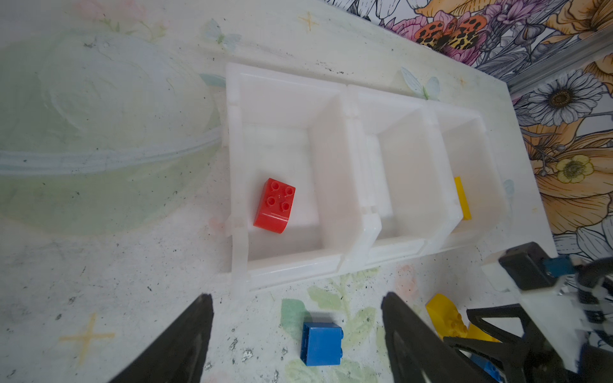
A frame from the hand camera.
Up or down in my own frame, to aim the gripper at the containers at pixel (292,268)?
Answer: down
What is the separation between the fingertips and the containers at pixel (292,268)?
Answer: around 0.10 meters
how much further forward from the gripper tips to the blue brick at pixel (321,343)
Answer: around 0.06 meters
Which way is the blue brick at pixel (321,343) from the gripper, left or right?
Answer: right
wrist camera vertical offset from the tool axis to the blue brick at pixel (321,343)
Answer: 0.14 meters down
